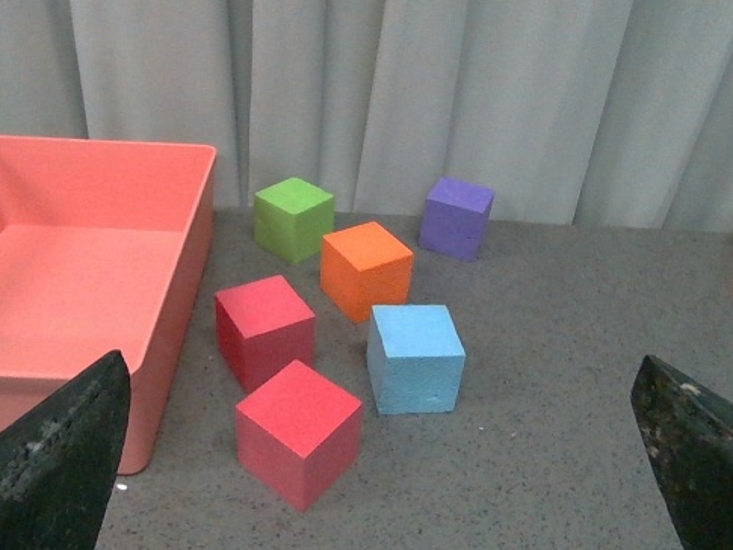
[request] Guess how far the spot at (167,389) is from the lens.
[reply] 439 millimeters or so.
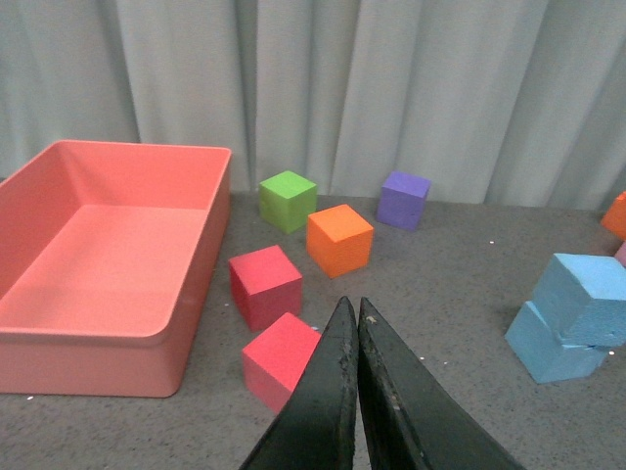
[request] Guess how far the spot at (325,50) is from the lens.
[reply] 545 millimeters or so.
